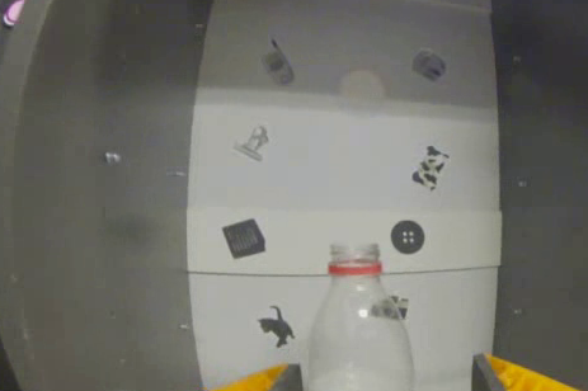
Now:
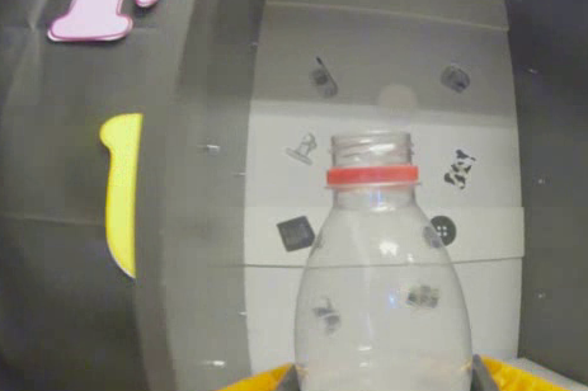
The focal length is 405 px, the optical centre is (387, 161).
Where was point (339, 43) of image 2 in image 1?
[298, 25]
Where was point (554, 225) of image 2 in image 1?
[535, 234]
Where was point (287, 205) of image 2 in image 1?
[234, 206]
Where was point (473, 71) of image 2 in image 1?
[449, 57]
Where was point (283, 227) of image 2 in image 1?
[230, 232]
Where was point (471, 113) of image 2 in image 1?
[446, 105]
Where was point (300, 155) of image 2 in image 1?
[249, 150]
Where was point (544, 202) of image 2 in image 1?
[524, 208]
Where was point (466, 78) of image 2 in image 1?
[442, 64]
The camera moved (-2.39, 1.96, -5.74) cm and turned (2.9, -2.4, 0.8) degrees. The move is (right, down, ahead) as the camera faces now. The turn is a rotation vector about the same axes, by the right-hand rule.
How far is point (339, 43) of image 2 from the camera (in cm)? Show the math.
In image 1: (298, 25)
Lens distortion: too large to triangulate
Depth by eye ≈ 51.2 cm
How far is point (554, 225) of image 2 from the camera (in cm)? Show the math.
In image 1: (535, 234)
Lens distortion: too large to triangulate
Depth by eye ≈ 45.0 cm
